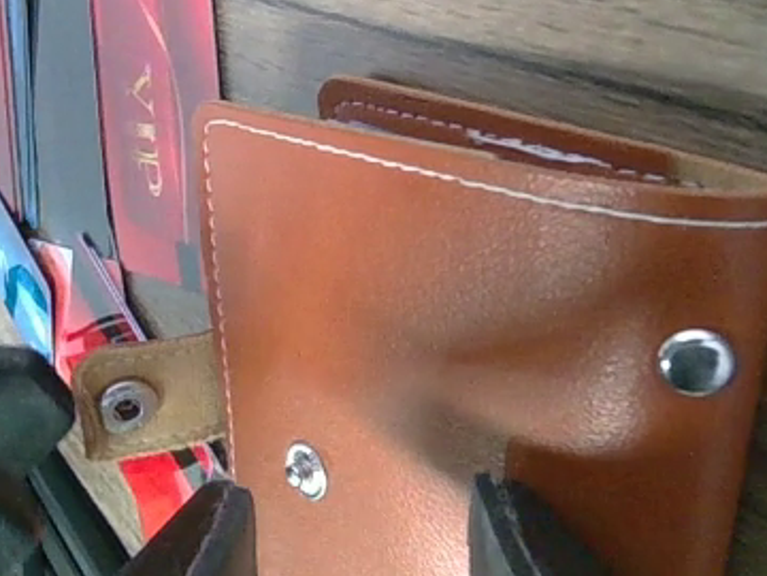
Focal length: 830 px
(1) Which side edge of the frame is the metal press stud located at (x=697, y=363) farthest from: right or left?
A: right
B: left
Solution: B
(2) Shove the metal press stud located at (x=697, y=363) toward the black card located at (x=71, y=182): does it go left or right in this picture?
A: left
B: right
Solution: A
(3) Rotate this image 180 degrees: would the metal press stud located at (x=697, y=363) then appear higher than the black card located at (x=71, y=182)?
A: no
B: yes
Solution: B
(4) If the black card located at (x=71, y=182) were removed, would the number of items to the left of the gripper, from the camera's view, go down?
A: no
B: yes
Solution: B
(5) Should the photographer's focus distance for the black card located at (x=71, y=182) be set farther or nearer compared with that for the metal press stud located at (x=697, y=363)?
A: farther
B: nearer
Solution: A
